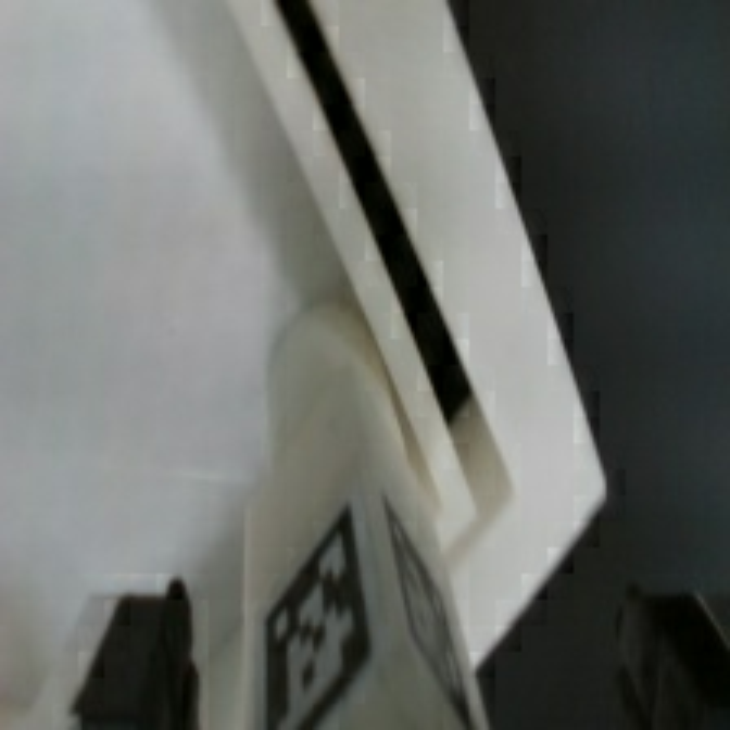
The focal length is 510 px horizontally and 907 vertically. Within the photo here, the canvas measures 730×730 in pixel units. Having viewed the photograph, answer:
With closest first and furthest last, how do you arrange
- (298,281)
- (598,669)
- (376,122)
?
(376,122) < (298,281) < (598,669)

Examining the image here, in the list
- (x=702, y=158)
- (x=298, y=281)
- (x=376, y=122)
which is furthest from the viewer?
(x=702, y=158)

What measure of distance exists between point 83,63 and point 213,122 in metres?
0.027

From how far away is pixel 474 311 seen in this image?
0.386ft

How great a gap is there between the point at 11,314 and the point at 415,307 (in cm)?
9.6

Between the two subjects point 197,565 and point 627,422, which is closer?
point 197,565

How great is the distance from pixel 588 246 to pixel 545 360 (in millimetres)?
40

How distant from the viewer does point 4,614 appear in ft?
0.450

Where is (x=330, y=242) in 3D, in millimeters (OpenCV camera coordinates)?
(-10, -17, 133)

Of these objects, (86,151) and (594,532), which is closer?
(86,151)

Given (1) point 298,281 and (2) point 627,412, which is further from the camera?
(2) point 627,412

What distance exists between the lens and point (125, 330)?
127 millimetres

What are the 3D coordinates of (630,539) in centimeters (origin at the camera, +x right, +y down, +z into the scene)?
(9.3, 3.6, 18.5)

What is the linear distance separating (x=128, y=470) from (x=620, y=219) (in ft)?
0.475

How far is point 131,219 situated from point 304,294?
0.137 feet

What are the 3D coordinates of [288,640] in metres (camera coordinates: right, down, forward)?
(-0.013, 0.025, 0.082)

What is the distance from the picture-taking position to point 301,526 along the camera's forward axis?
0.305 feet

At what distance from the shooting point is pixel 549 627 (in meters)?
0.185

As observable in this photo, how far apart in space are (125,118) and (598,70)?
12.1cm

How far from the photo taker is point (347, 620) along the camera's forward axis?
75 mm

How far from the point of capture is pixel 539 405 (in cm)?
12.8

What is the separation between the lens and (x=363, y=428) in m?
0.096

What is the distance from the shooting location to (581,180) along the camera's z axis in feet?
0.485
